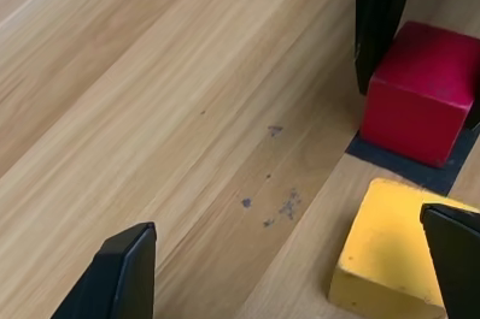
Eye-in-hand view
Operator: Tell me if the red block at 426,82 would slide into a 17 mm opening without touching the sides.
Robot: No.
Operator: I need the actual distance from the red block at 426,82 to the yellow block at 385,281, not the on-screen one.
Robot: 85 mm.
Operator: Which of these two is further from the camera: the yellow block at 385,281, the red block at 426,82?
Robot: The red block.
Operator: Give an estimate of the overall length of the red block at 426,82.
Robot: 54 mm.
